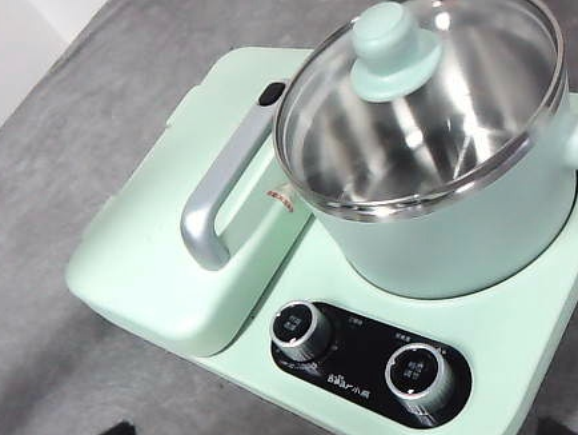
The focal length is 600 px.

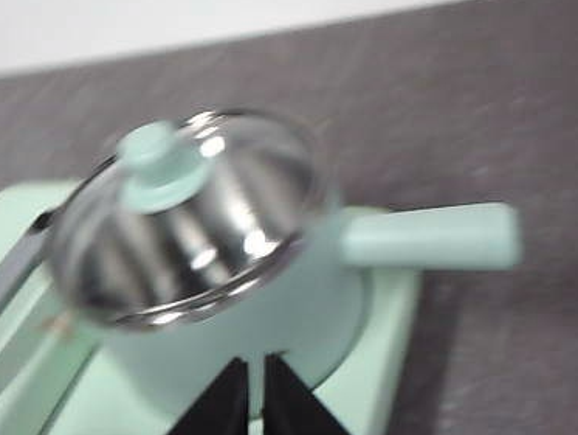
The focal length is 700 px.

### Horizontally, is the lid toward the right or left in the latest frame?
left

